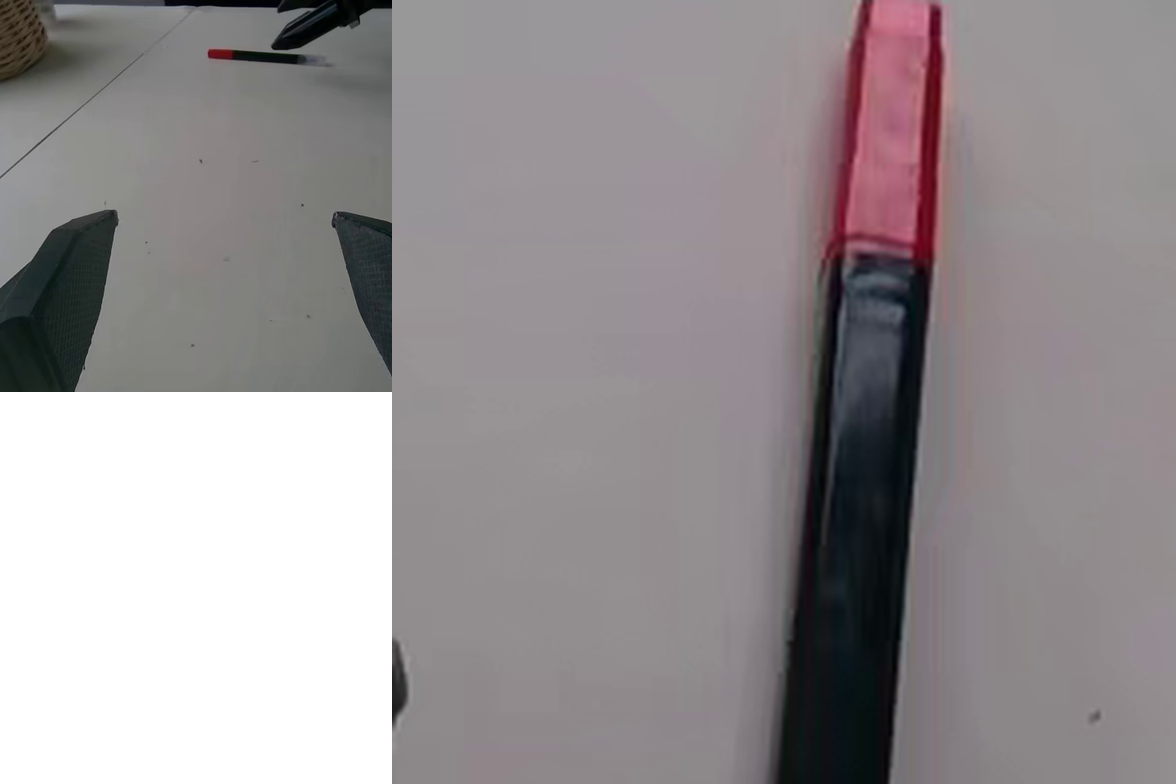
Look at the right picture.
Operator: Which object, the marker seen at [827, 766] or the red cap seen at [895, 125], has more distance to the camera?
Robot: red cap
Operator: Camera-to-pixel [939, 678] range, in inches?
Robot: 6.2
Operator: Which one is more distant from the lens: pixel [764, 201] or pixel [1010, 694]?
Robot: pixel [764, 201]
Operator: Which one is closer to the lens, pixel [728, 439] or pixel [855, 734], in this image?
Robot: pixel [855, 734]
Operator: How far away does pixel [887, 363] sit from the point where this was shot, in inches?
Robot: 6.4
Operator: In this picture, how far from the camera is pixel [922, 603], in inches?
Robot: 6.3
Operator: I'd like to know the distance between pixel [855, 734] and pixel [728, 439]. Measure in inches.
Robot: 1.5
